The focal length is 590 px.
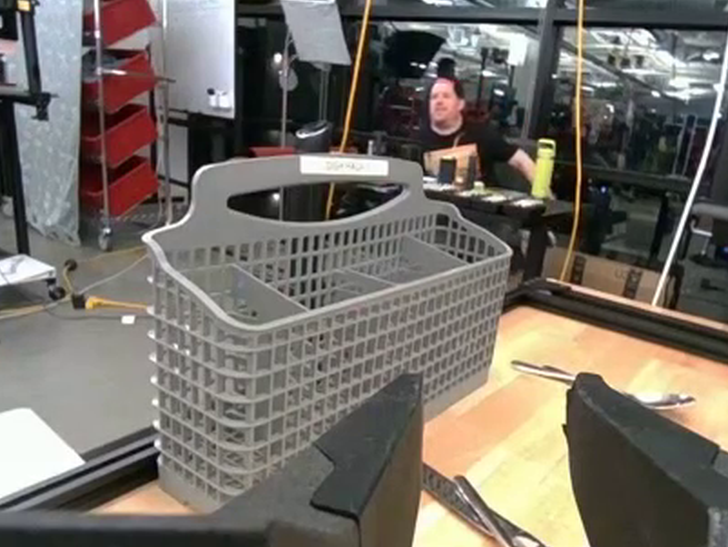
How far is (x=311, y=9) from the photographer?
12.294 ft

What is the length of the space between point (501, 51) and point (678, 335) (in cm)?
326.1

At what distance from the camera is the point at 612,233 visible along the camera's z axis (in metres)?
3.372

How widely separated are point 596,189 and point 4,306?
10.296 ft

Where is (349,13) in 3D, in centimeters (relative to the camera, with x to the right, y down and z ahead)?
(-8.2, -168.4, 391.9)

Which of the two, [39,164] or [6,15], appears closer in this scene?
[6,15]

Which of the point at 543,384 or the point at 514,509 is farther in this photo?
the point at 543,384

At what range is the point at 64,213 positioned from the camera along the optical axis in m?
3.898

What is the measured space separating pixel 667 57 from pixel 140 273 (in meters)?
3.209

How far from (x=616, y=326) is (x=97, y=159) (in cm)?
374.4

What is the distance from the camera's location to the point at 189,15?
3.945 meters

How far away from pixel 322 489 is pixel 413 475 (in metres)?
0.026

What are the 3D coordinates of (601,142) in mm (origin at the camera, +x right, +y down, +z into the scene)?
(1387, -763, 3324)

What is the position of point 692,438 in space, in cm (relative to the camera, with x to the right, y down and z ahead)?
(4.3, 2.2, 7.1)

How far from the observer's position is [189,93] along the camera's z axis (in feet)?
13.403

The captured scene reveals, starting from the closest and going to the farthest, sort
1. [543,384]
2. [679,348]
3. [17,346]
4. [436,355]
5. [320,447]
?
[320,447], [436,355], [543,384], [679,348], [17,346]

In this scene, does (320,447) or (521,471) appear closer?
(320,447)

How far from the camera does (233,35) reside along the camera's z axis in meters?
3.859

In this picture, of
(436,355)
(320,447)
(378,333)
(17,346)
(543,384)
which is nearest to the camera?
(320,447)

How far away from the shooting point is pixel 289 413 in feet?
0.998

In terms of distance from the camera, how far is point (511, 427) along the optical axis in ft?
1.569

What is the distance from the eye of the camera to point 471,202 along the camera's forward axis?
6.944ft

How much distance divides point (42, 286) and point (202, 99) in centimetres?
167.1
